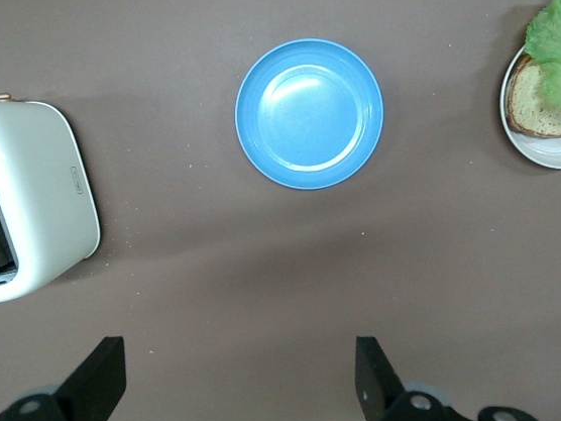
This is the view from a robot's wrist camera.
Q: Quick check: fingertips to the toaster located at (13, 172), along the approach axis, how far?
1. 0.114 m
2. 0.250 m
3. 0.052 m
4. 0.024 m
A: 2.
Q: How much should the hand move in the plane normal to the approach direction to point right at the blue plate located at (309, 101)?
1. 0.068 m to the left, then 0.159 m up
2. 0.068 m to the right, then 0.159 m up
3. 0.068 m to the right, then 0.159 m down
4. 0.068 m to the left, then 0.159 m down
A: 2.
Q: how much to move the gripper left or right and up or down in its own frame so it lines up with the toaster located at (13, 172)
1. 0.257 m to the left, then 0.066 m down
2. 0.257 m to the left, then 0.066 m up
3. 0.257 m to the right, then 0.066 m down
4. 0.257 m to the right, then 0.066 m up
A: 2.
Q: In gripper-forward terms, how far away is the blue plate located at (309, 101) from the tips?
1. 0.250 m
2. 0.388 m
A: 2.
